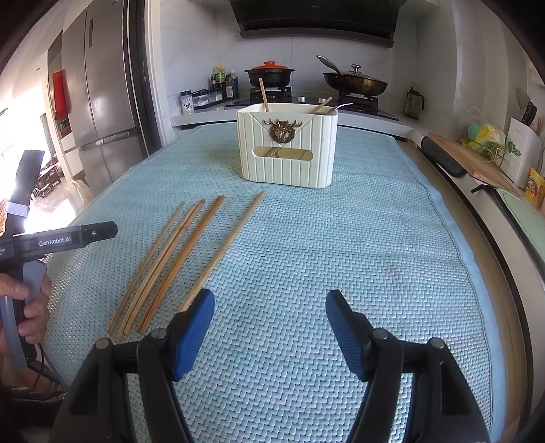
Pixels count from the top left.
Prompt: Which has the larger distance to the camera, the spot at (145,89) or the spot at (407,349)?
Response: the spot at (145,89)

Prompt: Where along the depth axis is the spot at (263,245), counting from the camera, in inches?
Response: ~9.8 in

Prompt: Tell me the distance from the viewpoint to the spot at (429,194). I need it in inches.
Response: ~12.8 in

